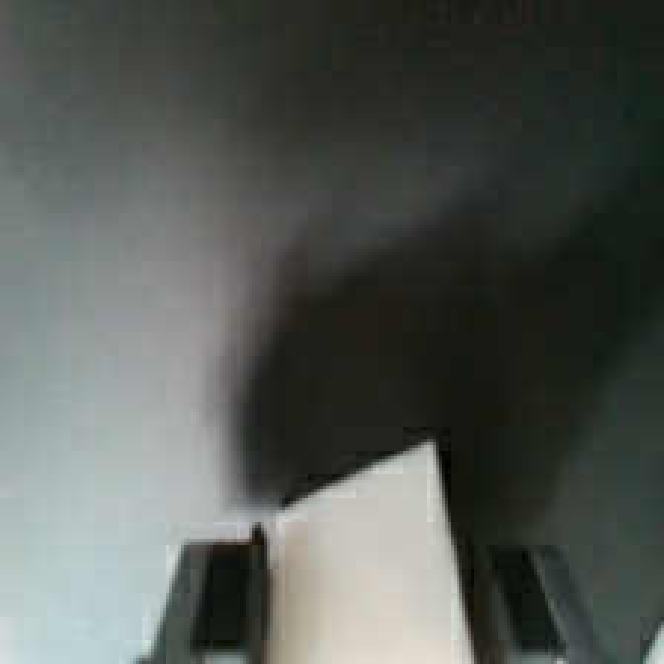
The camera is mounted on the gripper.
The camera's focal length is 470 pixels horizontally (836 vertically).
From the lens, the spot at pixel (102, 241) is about 7 cm away.
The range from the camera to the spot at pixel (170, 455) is 9 cm.
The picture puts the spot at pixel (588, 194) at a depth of 7 cm.
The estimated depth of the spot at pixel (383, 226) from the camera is 7 cm.
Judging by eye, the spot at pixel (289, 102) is 7 cm from the camera.
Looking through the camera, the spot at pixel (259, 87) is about 7 cm away.
